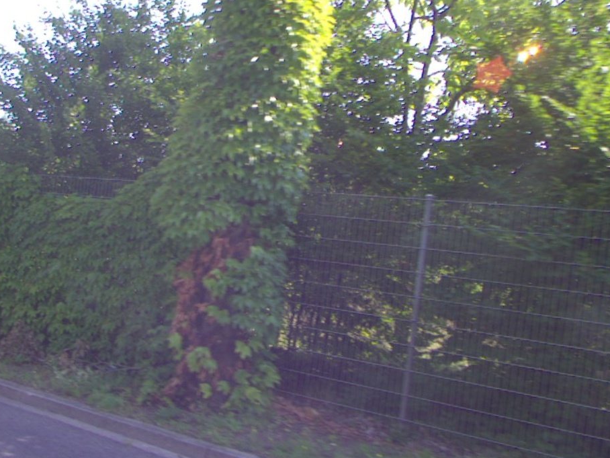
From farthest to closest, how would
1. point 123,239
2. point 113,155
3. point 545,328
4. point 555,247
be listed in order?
point 113,155 > point 123,239 > point 545,328 > point 555,247

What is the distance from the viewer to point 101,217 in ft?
23.1

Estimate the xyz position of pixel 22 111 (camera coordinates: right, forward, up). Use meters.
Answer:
(-3.44, 7.76, 1.38)

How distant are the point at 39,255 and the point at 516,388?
5147 millimetres

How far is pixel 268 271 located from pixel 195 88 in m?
1.64

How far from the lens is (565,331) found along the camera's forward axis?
263 inches

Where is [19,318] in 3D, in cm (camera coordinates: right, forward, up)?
(-334, 735, -101)

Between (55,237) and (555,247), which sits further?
(55,237)

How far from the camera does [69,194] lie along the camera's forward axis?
7420 mm

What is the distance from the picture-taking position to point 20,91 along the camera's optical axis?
8.77m

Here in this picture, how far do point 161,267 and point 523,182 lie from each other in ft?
11.2

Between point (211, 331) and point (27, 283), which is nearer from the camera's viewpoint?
point (211, 331)

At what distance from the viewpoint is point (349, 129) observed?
786 cm

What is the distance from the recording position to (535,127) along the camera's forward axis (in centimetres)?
629

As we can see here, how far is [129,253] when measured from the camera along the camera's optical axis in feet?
22.4

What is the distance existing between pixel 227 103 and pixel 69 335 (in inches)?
153

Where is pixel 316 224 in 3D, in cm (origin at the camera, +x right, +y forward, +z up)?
(10, 729, 4)

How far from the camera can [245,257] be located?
579 cm

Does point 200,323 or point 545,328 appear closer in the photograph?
point 200,323

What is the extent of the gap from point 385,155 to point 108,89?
374 centimetres

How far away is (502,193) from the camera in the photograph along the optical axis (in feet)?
18.9

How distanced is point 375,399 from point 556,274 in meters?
2.41

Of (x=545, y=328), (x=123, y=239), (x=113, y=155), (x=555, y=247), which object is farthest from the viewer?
(x=113, y=155)
